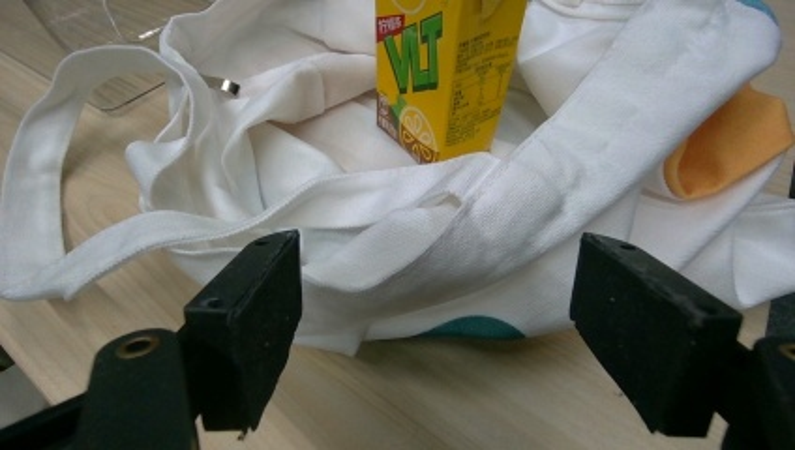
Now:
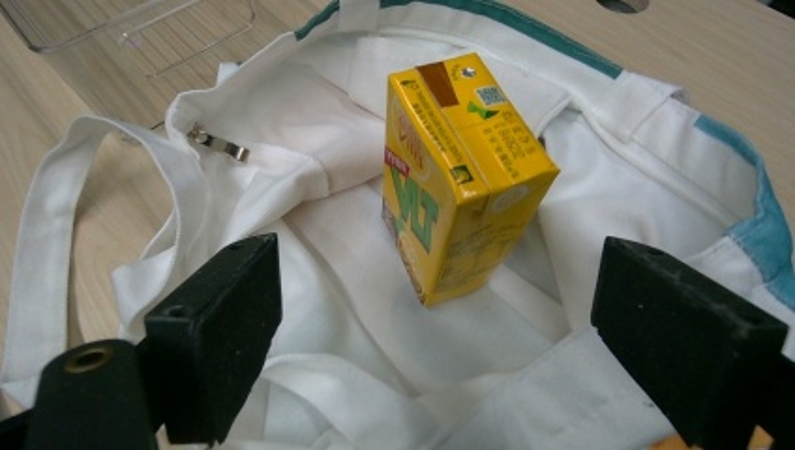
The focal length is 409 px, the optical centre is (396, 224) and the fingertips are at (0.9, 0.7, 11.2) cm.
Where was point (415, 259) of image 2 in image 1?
[421, 122]
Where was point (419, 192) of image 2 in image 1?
[417, 30]
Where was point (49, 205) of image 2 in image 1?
[34, 162]
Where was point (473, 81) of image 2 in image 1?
out of view
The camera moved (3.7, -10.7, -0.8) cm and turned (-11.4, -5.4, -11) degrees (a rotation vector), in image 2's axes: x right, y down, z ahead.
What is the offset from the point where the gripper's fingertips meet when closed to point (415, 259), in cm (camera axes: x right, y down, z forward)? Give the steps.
Same point in image 1: (421, 122)
Lens distortion: small
Without the rotation = (421, 122) rotated by (11.4, 5.4, 11) degrees = (492, 40)
Parallax in y = 40 − 259 = -219 px
Pixels from centre = 40 − 224 = -184 px
Depth = (focal length × move down − pixels from centre × move ahead) ÷ parallax = (409 × (-10.7) − (-184) × (-0.8)) ÷ (-219) = (-4376.3 − 147.2) ÷ (-219) = -4523.5 ÷ (-219) = 20.7 cm
Right of the camera = (x − centre x) × depth ÷ focal length = (415 − 396) × 20.7 ÷ 409 = 1.0 cm
Down from the camera = (y − centre y) × depth ÷ focal length = (259 − 224) × 20.7 ÷ 409 = 1.8 cm
Offset = (right, down, depth) − fingertips = (1.0, 1.8, 20.7) − (0.9, 0.7, 11.2) = (0.1, 1.1, 9.5) cm
Is that point where the fingertips would close? no
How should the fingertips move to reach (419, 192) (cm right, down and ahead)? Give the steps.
Same point in image 1: (417, 30)
Lens distortion: small
Without the rotation = (417, 30) rotated by (11.4, 5.4, 11) degrees = (512, -72)
Parallax in y = -72 − 192 = -264 px
Pixels from centre = -72 − 224 = -296 px
Depth = (focal length × move down − pixels from centre × move ahead) ÷ parallax = (409 × (-10.7) − (-296) × (-0.8)) ÷ (-264) = (-4376.3 − 236.8) ÷ (-264) = -4613.1 ÷ (-264) = 17.5 cm
Right of the camera = (x − centre x) × depth ÷ focal length = (419 − 396) × 17.5 ÷ 409 = 1.0 cm
Down from the camera = (y − centre y) × depth ÷ focal length = (192 − 224) × 17.5 ÷ 409 = -1.4 cm
Offset = (right, down, depth) − fingertips = (1.0, -1.4, 17.5) − (0.9, 0.7, 11.2) = (0.1, -2.1, 6.3) cm
Is that point where the fingertips would close? no
